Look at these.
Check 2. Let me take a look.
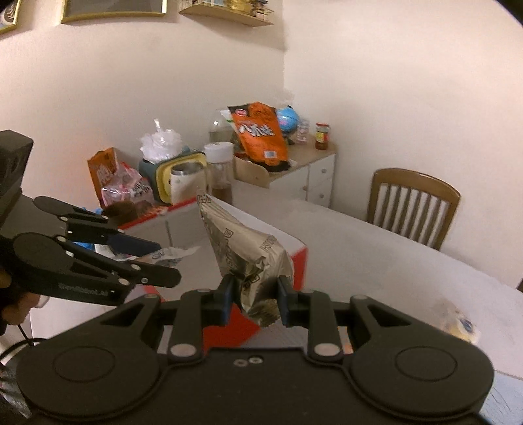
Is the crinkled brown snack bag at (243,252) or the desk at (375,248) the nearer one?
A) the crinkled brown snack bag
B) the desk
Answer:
A
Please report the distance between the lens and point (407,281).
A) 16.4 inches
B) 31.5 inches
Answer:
A
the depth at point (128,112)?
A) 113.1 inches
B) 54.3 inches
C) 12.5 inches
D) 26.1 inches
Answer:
D
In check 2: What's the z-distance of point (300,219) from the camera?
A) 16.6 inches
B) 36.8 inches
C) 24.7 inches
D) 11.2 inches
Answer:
C
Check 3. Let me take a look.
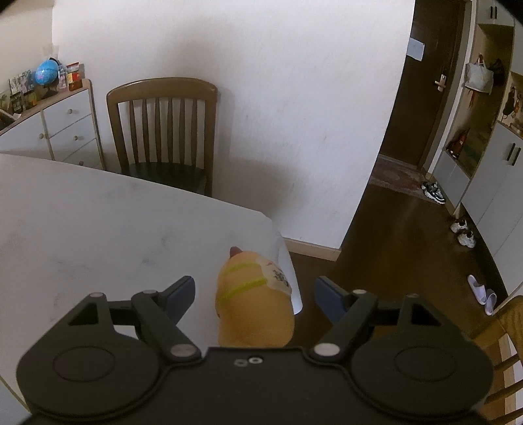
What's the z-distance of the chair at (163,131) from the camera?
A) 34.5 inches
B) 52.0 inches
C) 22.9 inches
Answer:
A
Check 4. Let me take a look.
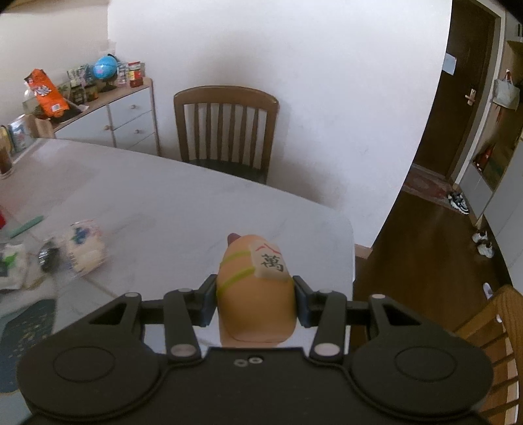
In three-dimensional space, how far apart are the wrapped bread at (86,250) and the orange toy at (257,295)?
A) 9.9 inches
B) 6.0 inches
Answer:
A
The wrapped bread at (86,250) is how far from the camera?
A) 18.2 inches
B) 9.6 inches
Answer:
B
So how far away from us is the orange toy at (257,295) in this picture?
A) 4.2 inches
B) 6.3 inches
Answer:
A
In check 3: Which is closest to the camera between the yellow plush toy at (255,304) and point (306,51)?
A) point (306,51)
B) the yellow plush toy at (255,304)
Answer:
B
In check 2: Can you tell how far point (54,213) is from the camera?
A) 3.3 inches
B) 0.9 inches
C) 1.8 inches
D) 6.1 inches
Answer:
D
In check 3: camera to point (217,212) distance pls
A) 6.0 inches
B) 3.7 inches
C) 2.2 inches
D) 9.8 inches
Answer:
D
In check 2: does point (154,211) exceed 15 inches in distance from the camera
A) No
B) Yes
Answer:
B
